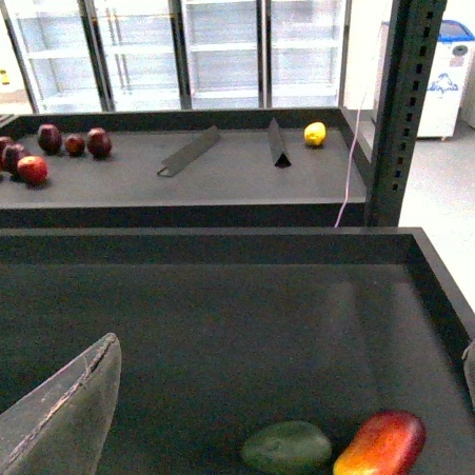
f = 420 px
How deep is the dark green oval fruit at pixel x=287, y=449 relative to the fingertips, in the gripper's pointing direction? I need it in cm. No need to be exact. 21 cm
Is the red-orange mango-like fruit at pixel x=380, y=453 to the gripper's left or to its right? right
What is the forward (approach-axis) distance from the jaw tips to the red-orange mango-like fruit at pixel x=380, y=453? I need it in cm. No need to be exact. 20 cm
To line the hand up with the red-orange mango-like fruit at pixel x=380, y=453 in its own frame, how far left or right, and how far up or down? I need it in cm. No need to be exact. right by 12 cm and down by 33 cm
